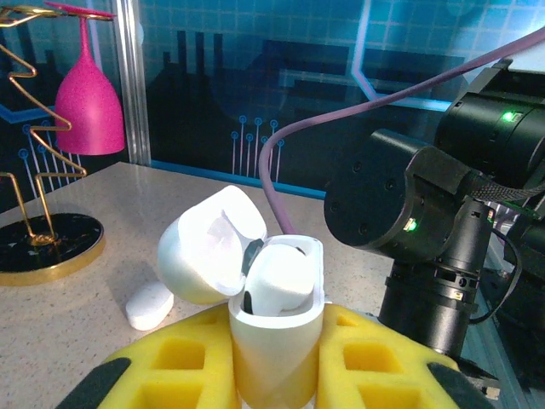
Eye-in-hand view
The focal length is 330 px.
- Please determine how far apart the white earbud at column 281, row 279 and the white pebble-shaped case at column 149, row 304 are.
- 331 millimetres
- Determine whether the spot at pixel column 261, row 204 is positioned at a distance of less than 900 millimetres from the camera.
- yes
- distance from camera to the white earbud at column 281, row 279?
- 71 millimetres
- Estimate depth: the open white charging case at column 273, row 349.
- 65 millimetres
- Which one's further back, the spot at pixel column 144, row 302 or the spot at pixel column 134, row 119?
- the spot at pixel column 134, row 119
